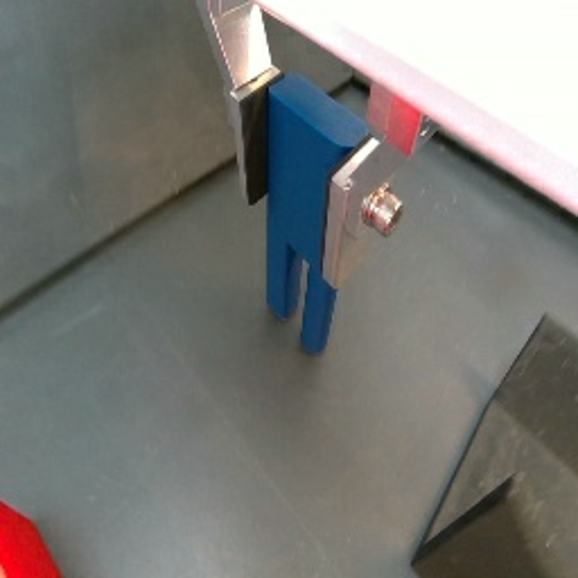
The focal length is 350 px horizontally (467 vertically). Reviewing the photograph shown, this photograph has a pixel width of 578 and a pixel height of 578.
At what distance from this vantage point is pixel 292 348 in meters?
0.194

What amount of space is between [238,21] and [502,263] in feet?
0.684

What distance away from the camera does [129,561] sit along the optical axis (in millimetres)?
142

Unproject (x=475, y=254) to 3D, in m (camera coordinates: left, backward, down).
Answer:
(-0.131, -0.237, -0.018)

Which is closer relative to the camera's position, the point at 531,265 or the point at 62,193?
the point at 62,193

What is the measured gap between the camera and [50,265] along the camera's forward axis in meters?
0.201

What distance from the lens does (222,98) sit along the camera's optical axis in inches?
10.11

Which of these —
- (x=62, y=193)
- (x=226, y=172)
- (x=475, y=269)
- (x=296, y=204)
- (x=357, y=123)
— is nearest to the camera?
(x=357, y=123)

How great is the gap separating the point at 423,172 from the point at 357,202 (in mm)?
198

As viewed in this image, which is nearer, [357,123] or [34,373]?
[357,123]

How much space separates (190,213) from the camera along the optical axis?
243 mm

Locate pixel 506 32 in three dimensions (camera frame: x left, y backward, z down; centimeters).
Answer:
(-3.6, -5.6, -3.1)

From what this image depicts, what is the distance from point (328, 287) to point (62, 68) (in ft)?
0.595

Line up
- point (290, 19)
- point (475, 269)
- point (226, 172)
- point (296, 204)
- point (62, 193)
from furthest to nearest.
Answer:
point (226, 172) > point (475, 269) > point (62, 193) > point (296, 204) > point (290, 19)

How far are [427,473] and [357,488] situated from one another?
0.114 feet

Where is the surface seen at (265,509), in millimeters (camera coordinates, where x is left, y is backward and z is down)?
(7, -154, 73)

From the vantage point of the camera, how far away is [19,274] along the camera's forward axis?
19.3 centimetres

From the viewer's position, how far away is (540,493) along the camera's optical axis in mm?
156

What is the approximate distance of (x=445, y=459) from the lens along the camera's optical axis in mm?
169

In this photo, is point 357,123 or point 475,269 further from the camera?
point 475,269

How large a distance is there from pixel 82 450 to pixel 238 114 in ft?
0.440

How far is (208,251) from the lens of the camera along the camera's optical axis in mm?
226

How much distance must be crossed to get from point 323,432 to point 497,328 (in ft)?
0.390
